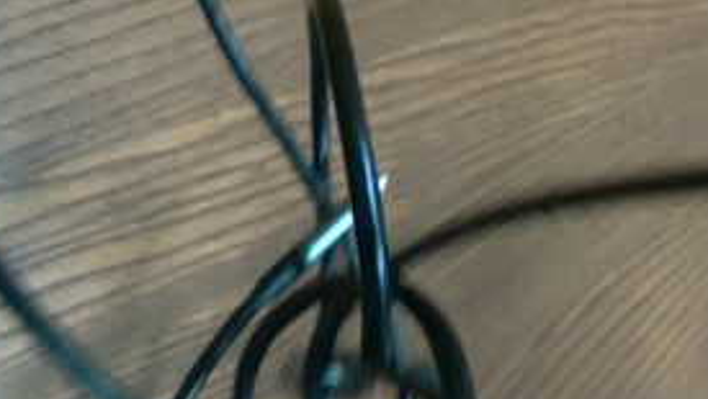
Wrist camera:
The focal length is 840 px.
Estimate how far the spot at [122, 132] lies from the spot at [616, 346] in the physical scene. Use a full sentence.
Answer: The distance from the spot at [616, 346] to the spot at [122, 132] is 33.1 centimetres.
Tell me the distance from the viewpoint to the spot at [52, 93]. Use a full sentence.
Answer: Measured from the camera, the spot at [52, 93] is 29.3 centimetres away.
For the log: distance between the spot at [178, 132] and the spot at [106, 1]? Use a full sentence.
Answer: The segment joining the spot at [178, 132] and the spot at [106, 1] has a length of 5.4 centimetres.
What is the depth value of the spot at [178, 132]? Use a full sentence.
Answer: The range from the camera to the spot at [178, 132] is 32.5 centimetres.
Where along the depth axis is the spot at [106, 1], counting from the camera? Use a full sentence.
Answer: Measured from the camera, the spot at [106, 1] is 31.4 centimetres away.
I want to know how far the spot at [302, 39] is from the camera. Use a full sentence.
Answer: The spot at [302, 39] appears at a camera distance of 37.7 centimetres.
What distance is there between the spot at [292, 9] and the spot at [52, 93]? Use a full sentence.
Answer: The Euclidean distance from the spot at [292, 9] to the spot at [52, 93] measures 12.3 centimetres.
